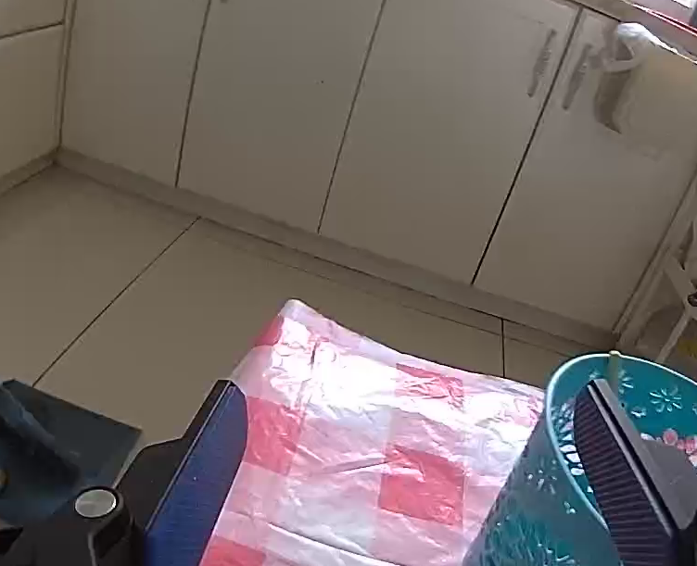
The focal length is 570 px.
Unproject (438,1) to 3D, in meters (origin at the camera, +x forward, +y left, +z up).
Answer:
(0.987, -0.164, 0.536)

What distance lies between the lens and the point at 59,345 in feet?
3.038

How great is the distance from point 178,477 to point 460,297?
4.128 ft

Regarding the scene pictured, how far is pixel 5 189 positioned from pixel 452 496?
4.276 ft

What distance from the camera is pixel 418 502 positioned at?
33.8 cm

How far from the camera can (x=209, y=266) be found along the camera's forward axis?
1.238 metres

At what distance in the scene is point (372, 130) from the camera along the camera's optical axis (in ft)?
3.778

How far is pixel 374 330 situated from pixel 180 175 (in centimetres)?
59.0

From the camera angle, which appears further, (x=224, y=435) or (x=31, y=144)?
(x=31, y=144)

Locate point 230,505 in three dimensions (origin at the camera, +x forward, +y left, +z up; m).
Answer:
(0.301, 0.068, -0.125)

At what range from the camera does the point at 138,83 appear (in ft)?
3.972

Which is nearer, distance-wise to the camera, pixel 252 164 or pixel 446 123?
pixel 446 123

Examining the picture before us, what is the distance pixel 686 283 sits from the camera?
0.968 meters

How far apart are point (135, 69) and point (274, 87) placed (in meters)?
0.353

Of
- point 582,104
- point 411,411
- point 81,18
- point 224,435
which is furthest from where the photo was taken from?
point 81,18

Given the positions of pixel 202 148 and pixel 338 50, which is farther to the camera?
pixel 202 148

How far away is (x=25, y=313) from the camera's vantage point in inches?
37.75

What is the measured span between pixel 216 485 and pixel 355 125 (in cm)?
111.5

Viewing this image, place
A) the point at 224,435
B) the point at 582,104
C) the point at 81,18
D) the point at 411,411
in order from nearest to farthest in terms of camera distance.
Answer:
the point at 224,435 < the point at 411,411 < the point at 582,104 < the point at 81,18

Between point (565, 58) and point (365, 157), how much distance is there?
0.461 m

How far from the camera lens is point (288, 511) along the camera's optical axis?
1.009 ft

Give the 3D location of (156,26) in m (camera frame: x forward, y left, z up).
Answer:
(1.131, 0.441, 0.558)

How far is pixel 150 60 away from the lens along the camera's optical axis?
3.856 feet
